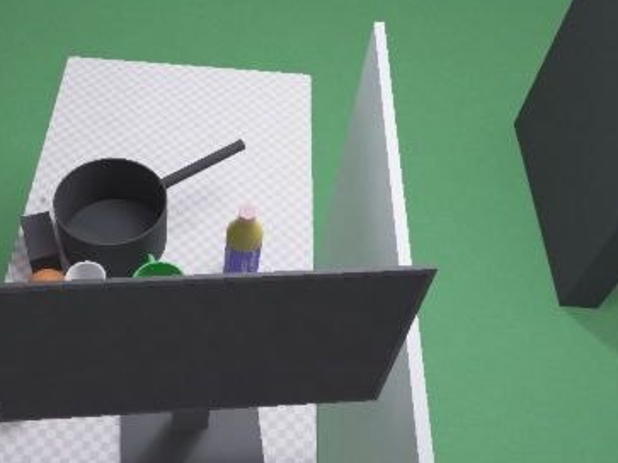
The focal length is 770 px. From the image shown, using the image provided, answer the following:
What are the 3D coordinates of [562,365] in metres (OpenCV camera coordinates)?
(0.708, 0.377, 2.272)

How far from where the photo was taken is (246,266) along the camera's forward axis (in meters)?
1.333

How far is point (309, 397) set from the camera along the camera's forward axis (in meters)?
1.134

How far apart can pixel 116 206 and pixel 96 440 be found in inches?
18.36

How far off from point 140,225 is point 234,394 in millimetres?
466

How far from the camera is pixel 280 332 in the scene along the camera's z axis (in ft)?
3.190

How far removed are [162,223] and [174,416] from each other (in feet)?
1.129

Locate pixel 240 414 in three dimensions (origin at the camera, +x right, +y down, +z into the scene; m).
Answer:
(-0.109, 0.291, 1.222)

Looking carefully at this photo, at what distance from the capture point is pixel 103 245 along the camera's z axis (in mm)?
1259

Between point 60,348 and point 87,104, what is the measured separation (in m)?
0.821

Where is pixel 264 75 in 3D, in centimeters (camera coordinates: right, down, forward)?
(-10.1, -35.3, 174.1)

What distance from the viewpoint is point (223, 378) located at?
3.448 feet

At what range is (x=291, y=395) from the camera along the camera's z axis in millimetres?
1122

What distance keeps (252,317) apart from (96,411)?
1.032 feet

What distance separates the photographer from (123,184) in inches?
56.29

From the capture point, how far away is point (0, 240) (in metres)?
2.258

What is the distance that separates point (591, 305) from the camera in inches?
94.14
